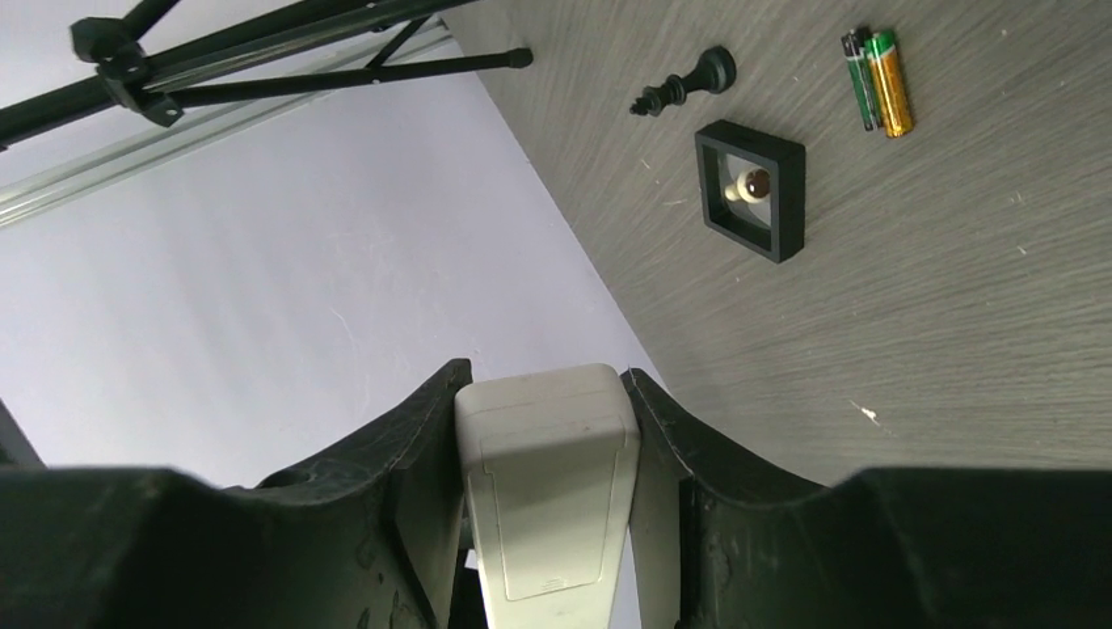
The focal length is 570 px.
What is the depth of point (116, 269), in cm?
67.9
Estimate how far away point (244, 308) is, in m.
0.694
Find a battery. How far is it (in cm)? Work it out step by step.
Location: (881, 45)
Opposite edges: (878, 33), (900, 135)
Span in pixels = sqrt((900 - 878)^2 + (135 - 33)^2) = 104 px
Physical span: about 4.3 cm
Distance = focal length * physical span / span in pixels = 570 * 4.3 / 104 = 23.6 cm
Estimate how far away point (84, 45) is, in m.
0.335
